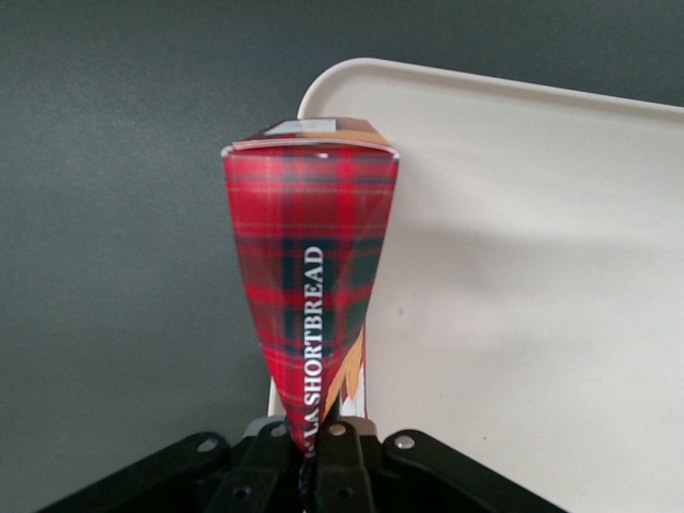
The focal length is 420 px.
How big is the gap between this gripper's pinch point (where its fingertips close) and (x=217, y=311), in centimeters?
9.4

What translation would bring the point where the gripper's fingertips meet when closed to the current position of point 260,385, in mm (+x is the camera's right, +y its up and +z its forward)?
(-37, -19, 78)

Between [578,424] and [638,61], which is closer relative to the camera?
[638,61]

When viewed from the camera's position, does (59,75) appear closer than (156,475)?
No

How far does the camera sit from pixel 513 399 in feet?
0.827

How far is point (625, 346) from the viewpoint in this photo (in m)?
0.252

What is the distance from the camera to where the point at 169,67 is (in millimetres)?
208

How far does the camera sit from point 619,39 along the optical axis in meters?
0.221

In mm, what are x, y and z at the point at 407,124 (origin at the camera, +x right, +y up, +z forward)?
(33, 73, 221)

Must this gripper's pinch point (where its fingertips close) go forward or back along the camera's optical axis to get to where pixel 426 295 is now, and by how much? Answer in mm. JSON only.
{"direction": "forward", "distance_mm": 74}

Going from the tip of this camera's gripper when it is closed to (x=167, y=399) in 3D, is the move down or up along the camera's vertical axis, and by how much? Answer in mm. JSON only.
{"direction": "down", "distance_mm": 27}

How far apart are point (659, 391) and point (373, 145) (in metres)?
0.272

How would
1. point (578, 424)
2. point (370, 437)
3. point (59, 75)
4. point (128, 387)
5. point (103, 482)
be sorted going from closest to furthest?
point (103, 482) → point (370, 437) → point (59, 75) → point (128, 387) → point (578, 424)

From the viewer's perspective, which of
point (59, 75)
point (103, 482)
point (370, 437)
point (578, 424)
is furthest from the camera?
point (578, 424)

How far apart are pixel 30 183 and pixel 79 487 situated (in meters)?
0.177

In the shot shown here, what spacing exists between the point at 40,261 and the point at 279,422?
7.19 inches

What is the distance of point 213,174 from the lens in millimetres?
219

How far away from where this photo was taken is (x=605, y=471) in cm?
26.6

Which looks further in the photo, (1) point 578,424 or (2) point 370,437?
(1) point 578,424

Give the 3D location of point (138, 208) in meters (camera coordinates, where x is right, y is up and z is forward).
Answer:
(-0.110, 0.028, 0.219)

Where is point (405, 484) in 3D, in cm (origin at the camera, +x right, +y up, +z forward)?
(1.5, -5.6, 10.4)

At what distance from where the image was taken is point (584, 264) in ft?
0.790

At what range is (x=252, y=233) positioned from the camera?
100mm

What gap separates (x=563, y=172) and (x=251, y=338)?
0.653 feet

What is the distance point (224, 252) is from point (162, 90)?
0.290 ft

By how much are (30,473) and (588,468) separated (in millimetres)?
341

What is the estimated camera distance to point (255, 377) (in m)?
0.240
